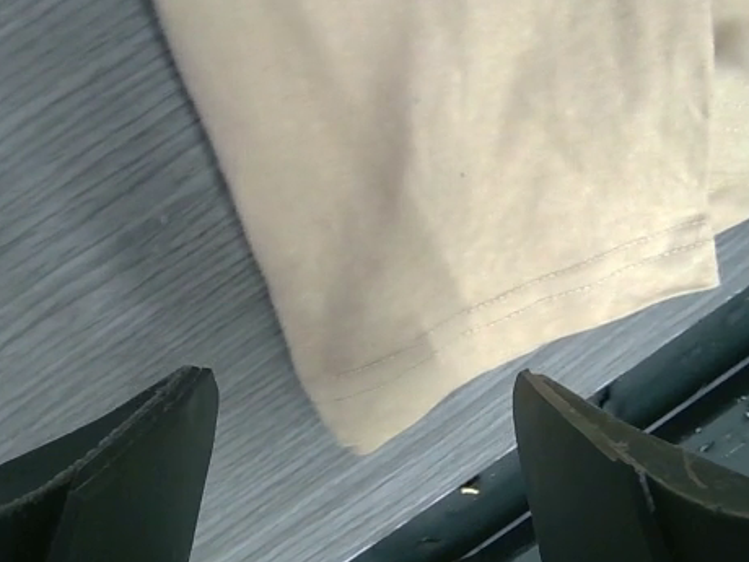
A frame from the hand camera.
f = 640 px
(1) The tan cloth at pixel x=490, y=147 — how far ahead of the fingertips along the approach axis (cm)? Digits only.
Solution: 5.6
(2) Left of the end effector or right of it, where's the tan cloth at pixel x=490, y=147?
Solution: right
